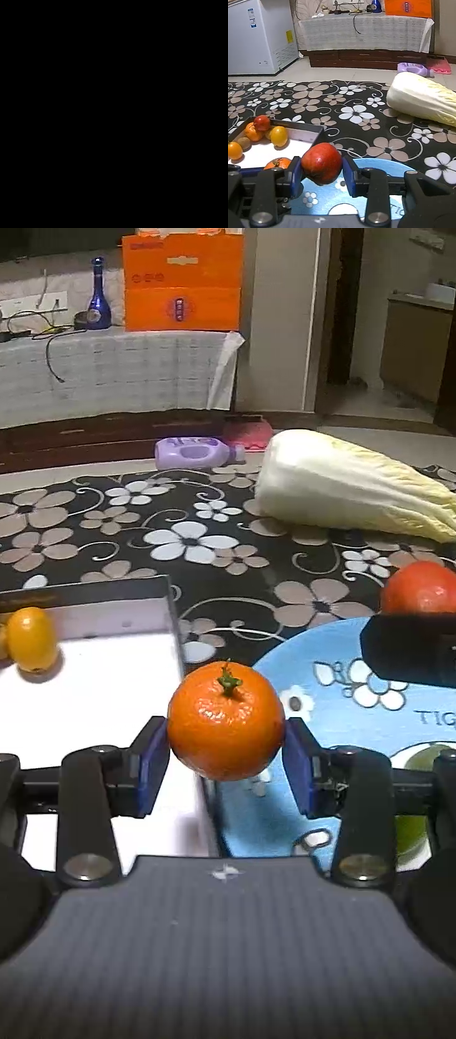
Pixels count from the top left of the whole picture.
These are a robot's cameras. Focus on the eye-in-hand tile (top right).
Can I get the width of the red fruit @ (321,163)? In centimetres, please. It's about 2.9 centimetres across.
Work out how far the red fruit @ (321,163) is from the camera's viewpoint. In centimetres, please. Maybe 13.1 centimetres.
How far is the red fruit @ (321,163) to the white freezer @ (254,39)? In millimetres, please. Around 1969 millimetres, point to point.
